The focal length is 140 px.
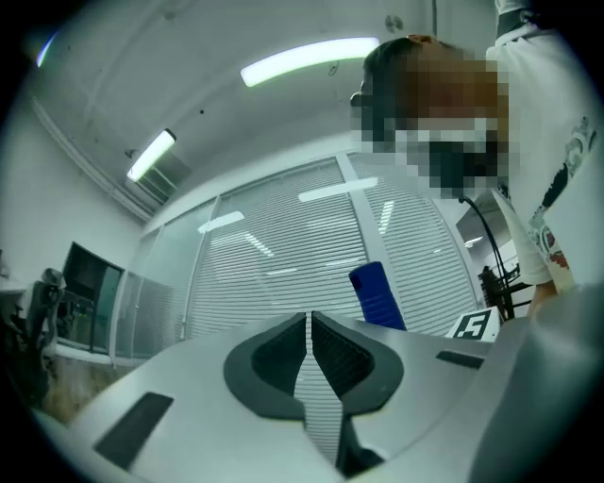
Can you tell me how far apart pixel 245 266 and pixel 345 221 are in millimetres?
664

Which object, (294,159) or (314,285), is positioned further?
(294,159)

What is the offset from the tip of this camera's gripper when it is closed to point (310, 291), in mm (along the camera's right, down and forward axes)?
(8, 188, 560)

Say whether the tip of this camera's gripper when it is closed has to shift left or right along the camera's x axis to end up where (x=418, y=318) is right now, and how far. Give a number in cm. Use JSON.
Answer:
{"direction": "right", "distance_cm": 46.7}

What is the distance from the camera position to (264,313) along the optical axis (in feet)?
2.217

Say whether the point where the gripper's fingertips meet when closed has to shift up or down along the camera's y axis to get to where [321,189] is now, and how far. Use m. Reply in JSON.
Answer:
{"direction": "up", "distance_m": 0.423}

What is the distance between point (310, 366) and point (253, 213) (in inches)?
40.70

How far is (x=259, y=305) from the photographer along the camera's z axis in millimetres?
707

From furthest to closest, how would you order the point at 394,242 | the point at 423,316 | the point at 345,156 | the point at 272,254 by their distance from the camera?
the point at 345,156
the point at 272,254
the point at 394,242
the point at 423,316

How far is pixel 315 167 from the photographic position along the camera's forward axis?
110.2cm

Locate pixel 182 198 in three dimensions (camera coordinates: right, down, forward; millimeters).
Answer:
(-1945, -676, 1764)

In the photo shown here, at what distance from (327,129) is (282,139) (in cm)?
58.7

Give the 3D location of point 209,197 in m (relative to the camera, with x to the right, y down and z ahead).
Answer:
(-1.124, -0.507, 1.412)

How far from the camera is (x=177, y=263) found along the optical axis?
42.44 inches

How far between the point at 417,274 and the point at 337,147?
122.1 centimetres

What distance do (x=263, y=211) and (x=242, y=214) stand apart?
216 mm

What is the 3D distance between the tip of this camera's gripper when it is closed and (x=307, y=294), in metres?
0.592

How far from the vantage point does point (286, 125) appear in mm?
1695

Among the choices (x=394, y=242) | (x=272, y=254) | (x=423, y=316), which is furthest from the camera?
(x=272, y=254)

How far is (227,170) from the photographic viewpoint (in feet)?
5.325

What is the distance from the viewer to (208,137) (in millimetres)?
1808

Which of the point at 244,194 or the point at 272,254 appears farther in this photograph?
the point at 244,194

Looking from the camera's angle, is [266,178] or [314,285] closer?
[314,285]

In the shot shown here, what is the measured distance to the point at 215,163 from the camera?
1951mm

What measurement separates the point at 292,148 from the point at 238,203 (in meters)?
0.839

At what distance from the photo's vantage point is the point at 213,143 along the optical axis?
76.00 inches

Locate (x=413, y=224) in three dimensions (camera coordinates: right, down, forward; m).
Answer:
(0.570, -0.089, 0.653)
